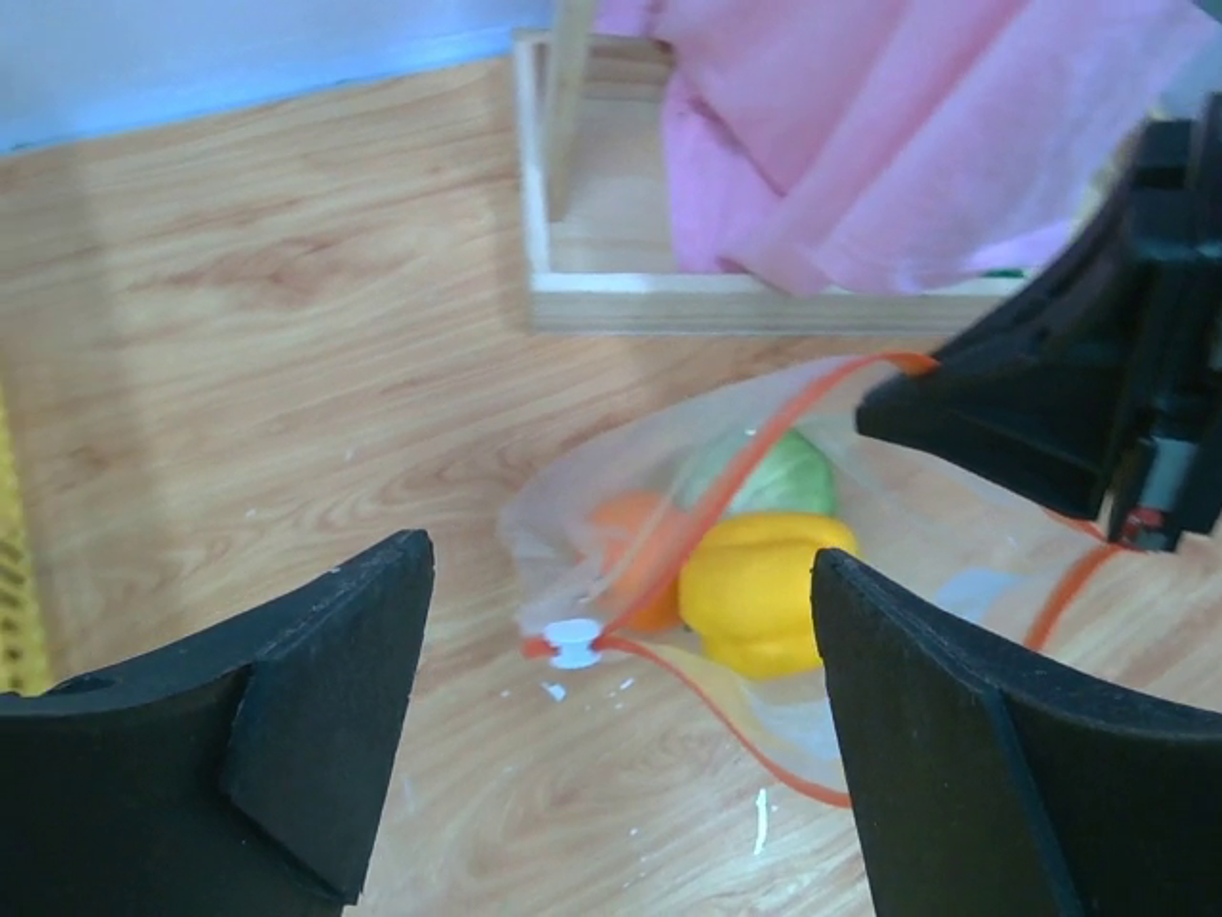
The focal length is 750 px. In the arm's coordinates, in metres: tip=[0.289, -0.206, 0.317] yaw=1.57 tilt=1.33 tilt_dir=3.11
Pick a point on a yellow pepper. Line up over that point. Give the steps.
Yellow pepper: pixel (745, 581)
Spot straight below the gripper: (583, 632)
Gap right in the picture ≈ 0.082 m
Gap up in the picture ≈ 0.052 m
Picture right, in the arm's axes = (cos(yaw), sin(yaw)) = (cos(1.57), sin(1.57)) = (0.001, 1.000)
Picture up, in the arm's axes = (-sin(yaw), cos(yaw)) = (-1.000, 0.001)
Move = gap right · picture right + gap up · picture up = 0.082 · (0.001, 1.000) + 0.052 · (-1.000, 0.001) = (-0.052, 0.082) m
Target = tip + move = (0.289, -0.206) + (-0.052, 0.082) = (0.237, -0.124) m
Length of the move = √((-0.052)² + 0.082²) = 0.097 m
Lined up to begin with (within 0.02 m)? 0.097 ≥ 0.02, so no
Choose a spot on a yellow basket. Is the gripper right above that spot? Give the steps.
Yellow basket: pixel (23, 639)
Spot straight below the gripper: (583, 632)
Gap right in the picture ≈ -0.256 m
Gap up in the picture ≈ 0.025 m
Picture right, in the arm's axes = (cos(yaw), sin(yaw)) = (cos(1.57), sin(1.57)) = (0.001, 1.000)
Picture up, in the arm's axes = (-sin(yaw), cos(yaw)) = (-1.000, 0.001)
Move = gap right · picture right + gap up · picture up = -0.256 · (0.001, 1.000) + 0.025 · (-1.000, 0.001) = (-0.025, -0.256) m
Target = tip + move = (0.289, -0.206) + (-0.025, -0.256) = (0.264, -0.462) m
Length of the move = √((-0.025)² + (-0.256)²) = 0.257 m
Lined up (within 0.02 m)? 0.257 ≥ 0.02, so no
